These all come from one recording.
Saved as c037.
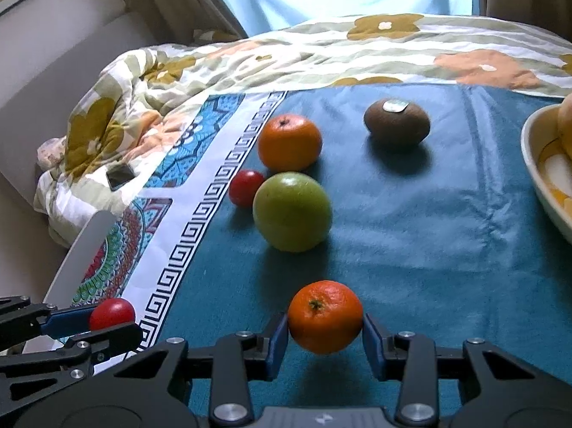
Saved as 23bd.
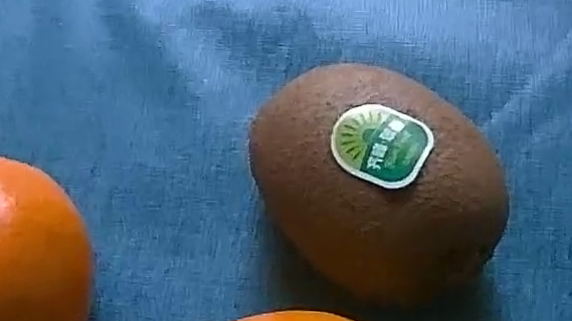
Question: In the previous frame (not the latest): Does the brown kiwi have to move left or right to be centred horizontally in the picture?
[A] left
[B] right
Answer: A

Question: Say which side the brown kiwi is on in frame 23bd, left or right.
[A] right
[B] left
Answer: A

